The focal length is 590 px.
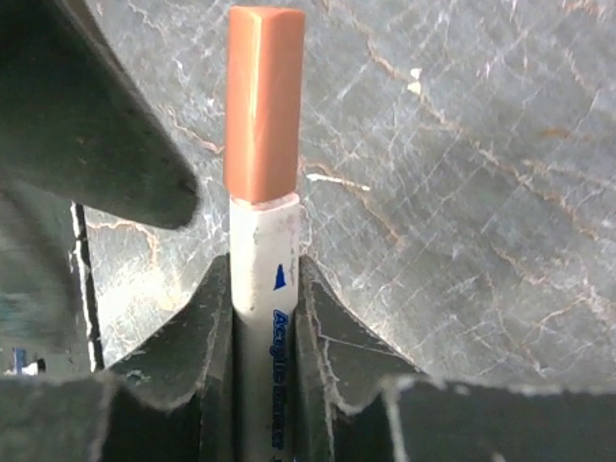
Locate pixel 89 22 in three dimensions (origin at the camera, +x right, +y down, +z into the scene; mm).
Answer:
(-51, -48, 131)

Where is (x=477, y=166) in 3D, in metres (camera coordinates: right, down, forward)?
(0.066, -0.025, 0.233)

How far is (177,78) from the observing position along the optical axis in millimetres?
346

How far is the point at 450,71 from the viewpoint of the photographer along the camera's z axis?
25.0cm

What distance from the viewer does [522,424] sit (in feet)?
0.112

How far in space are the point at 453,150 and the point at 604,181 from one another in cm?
5.6

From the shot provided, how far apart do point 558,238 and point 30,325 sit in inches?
7.08

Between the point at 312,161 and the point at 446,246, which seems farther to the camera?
the point at 312,161

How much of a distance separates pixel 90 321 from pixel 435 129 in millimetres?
213

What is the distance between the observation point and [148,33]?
375 millimetres

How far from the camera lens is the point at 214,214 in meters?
0.299

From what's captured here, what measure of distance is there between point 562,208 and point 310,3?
0.558ft

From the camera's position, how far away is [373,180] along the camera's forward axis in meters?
0.256

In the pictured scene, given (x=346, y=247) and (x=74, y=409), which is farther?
(x=346, y=247)

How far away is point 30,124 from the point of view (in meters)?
0.132

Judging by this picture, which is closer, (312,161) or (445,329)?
(445,329)

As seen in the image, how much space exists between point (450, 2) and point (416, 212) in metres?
0.099

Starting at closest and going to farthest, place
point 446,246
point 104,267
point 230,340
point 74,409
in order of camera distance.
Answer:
1. point 74,409
2. point 230,340
3. point 446,246
4. point 104,267

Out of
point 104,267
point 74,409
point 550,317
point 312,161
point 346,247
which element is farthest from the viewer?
point 104,267

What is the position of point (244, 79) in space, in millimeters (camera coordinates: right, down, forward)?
(-10, -23, 86)

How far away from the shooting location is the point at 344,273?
250 mm

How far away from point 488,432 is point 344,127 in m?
0.245

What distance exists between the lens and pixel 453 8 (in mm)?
258
